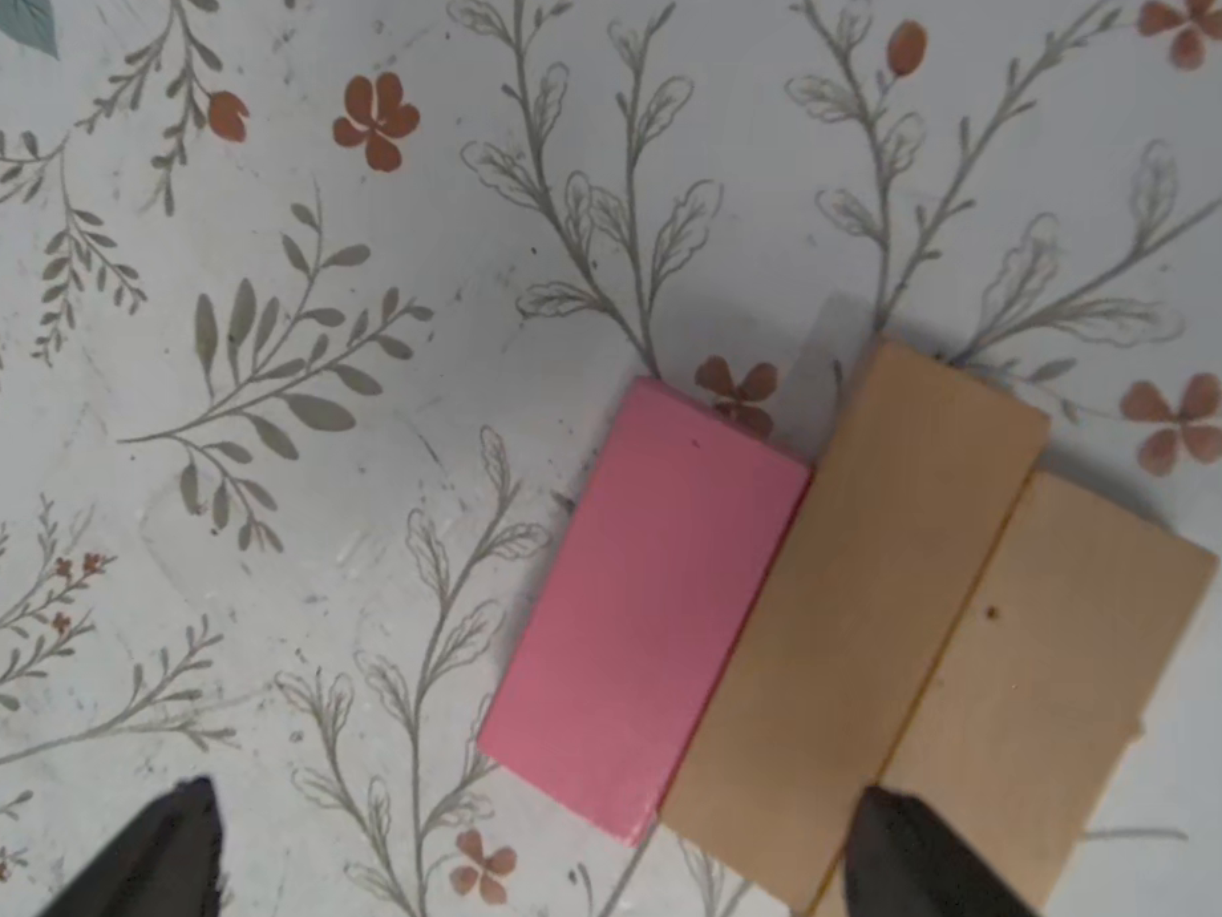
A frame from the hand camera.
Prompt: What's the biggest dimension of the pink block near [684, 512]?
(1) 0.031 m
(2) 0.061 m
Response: 2

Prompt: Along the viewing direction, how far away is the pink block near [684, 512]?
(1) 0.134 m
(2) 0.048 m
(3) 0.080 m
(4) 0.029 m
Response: 1

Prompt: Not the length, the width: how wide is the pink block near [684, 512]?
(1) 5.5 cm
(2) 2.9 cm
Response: 2

